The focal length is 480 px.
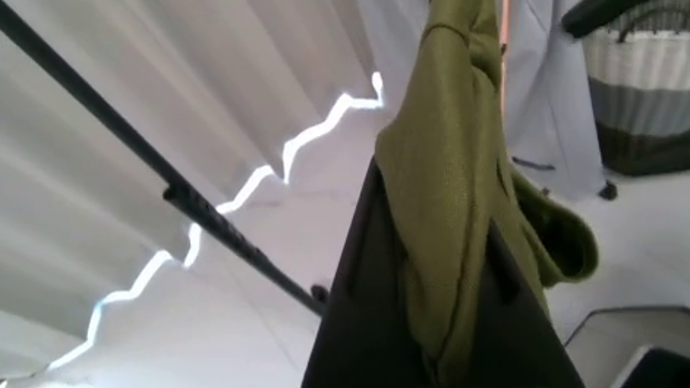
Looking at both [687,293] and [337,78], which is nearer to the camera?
[687,293]

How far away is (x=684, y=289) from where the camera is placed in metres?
1.028

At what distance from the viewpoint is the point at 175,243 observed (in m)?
1.554

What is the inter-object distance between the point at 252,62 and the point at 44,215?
26.96 inches

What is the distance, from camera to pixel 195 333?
1.424m

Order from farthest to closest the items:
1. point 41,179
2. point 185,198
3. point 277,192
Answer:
1. point 277,192
2. point 41,179
3. point 185,198

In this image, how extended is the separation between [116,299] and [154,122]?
626mm

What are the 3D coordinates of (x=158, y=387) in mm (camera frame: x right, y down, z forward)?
(-512, 535, 1373)

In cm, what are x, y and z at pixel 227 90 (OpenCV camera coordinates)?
(-33.5, -30.1, 138.4)

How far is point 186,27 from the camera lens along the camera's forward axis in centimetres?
121.5

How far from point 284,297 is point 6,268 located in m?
0.732

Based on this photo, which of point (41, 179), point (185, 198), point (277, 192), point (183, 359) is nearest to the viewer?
point (185, 198)

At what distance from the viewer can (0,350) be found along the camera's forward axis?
1.416 m

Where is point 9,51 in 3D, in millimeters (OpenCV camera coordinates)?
(-704, -300, 1019)

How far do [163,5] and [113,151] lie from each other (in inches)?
16.03

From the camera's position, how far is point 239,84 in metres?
1.406

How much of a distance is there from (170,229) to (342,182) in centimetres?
56.1

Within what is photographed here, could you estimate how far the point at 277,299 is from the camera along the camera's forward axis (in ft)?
4.558

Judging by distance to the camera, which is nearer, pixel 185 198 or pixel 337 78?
pixel 185 198

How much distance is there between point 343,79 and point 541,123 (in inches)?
36.28

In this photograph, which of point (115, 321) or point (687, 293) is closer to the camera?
point (687, 293)

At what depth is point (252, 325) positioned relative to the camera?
1374 millimetres

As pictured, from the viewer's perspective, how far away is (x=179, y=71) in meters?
1.267
